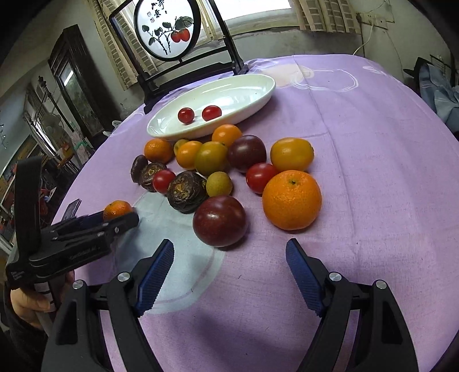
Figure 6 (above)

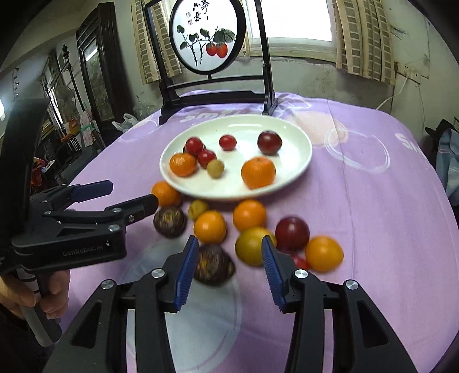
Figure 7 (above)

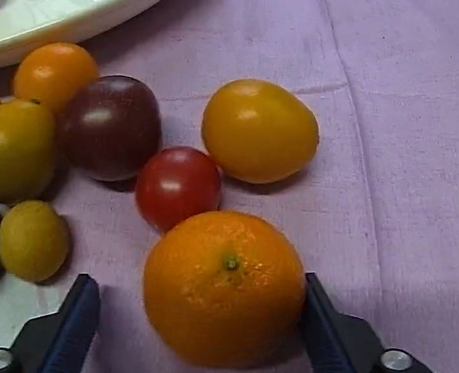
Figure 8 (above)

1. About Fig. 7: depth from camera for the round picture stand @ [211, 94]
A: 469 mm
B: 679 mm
A
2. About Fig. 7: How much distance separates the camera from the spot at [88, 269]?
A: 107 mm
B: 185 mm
B
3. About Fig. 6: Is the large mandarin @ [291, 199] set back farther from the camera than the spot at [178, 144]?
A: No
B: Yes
A
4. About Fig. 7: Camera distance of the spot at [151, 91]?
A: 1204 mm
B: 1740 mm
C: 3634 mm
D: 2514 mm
A
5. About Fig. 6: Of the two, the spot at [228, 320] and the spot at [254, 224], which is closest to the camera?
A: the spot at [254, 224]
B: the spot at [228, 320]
B
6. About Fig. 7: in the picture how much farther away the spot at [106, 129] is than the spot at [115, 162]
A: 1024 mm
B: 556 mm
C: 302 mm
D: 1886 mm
A
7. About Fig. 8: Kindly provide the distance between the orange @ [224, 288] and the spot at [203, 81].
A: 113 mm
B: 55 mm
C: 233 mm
A
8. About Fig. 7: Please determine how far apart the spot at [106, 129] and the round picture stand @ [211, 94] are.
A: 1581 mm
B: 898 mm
A
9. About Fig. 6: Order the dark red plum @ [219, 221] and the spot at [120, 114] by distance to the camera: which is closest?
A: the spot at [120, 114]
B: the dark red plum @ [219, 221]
B
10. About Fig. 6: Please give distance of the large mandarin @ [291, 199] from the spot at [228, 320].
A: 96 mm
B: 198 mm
A
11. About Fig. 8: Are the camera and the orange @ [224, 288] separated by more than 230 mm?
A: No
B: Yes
A
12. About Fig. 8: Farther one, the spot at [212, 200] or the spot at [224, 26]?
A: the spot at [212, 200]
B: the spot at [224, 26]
B
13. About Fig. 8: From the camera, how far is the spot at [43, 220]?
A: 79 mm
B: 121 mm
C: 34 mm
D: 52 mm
B
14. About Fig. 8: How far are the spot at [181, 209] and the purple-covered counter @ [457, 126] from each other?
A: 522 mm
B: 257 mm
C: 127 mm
C
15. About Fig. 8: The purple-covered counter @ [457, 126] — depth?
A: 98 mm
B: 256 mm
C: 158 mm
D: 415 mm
C
